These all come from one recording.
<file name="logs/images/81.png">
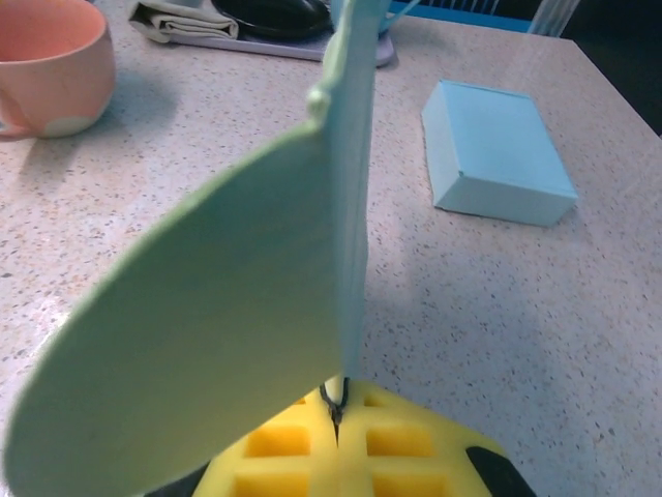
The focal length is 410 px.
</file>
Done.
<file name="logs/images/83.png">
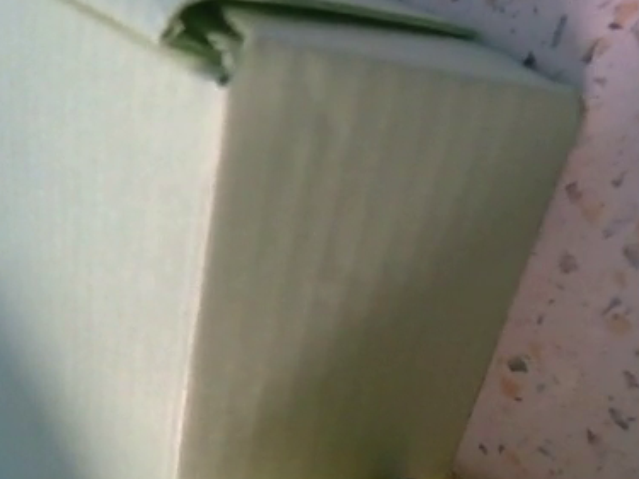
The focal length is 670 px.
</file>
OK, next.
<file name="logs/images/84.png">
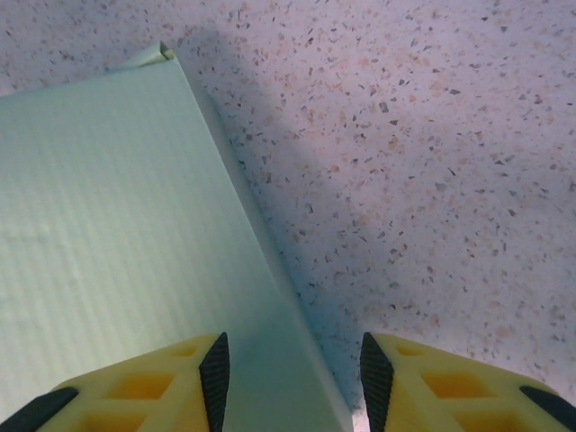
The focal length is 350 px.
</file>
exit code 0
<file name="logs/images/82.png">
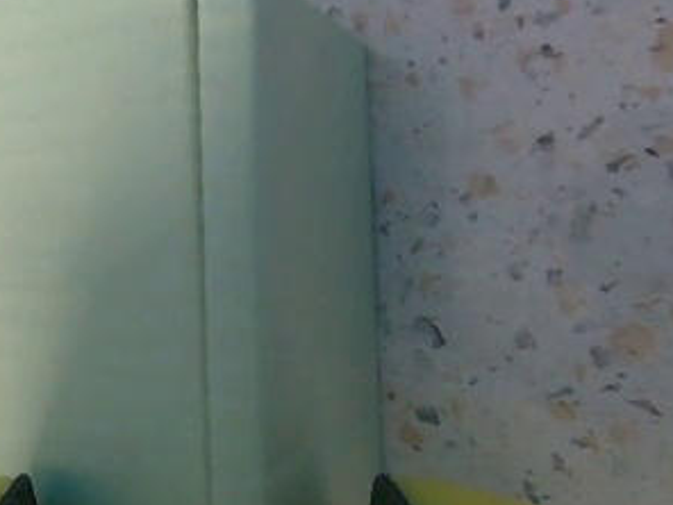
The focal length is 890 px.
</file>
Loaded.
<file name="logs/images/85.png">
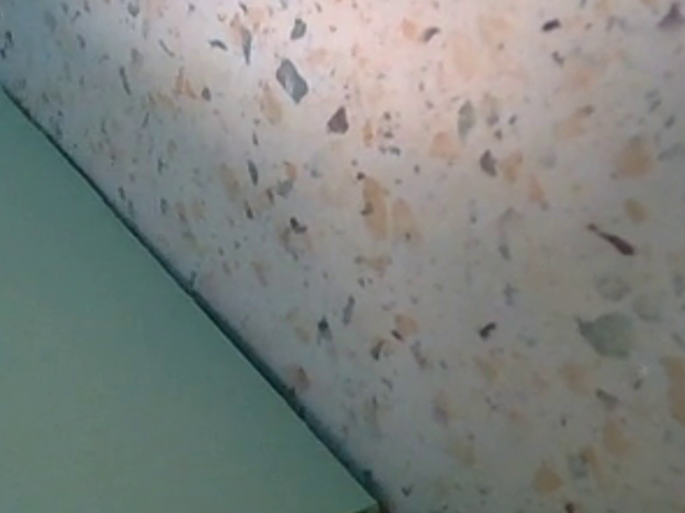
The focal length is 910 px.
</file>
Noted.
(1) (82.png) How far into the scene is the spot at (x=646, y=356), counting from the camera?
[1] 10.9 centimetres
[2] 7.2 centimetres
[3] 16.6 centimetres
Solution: [1]
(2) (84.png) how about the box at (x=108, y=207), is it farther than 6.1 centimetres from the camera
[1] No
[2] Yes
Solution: [2]
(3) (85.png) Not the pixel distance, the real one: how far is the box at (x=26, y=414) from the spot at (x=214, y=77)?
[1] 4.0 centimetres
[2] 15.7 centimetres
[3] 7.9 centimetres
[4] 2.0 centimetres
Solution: [1]
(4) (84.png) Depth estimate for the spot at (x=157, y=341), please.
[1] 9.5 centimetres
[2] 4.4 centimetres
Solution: [1]
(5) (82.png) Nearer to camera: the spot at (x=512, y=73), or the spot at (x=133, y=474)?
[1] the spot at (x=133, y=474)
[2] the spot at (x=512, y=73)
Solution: [1]
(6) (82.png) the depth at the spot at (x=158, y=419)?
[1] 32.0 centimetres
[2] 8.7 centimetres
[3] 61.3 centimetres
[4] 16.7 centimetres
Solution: [2]
